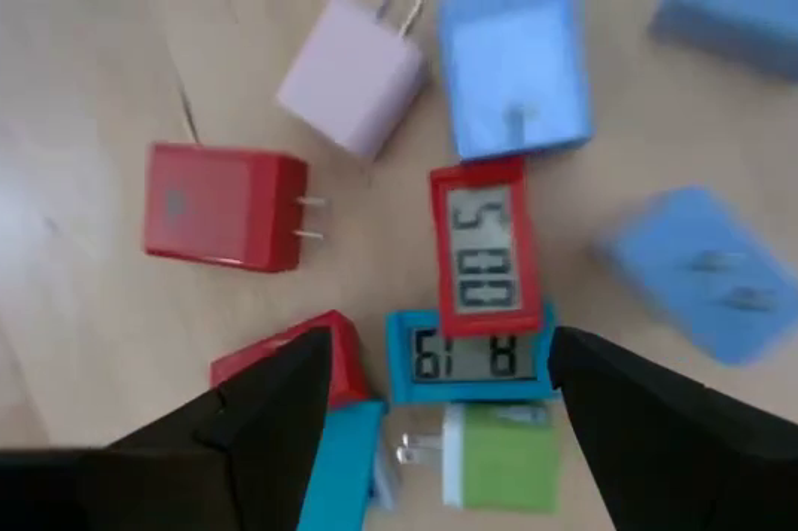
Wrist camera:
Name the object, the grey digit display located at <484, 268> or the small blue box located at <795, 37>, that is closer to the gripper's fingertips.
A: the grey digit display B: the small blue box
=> A
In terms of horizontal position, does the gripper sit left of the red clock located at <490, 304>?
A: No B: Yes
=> B
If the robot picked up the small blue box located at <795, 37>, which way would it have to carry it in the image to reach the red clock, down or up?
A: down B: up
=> A
